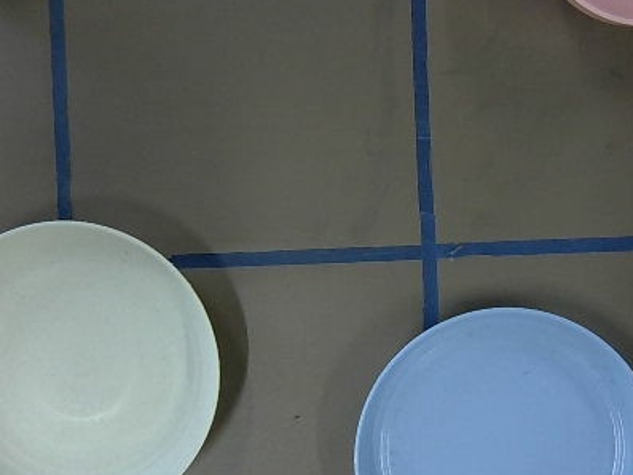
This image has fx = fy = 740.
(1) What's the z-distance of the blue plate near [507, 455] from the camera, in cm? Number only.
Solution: 49.6
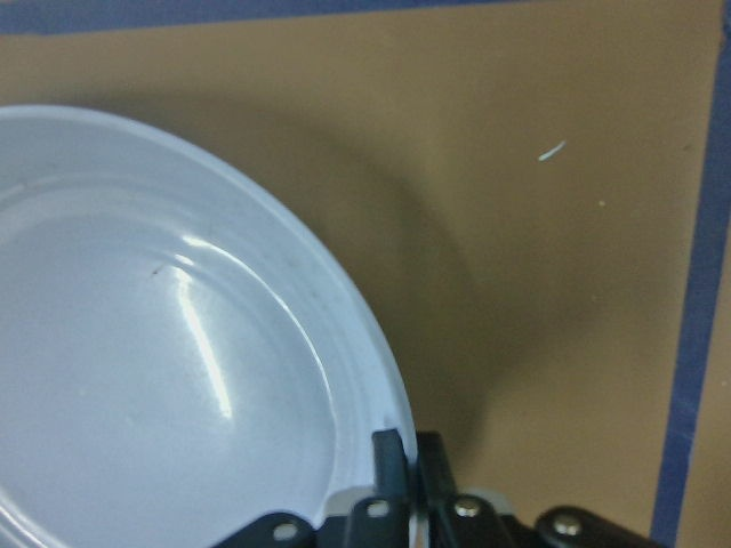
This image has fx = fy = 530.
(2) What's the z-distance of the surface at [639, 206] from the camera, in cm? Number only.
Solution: 15.6
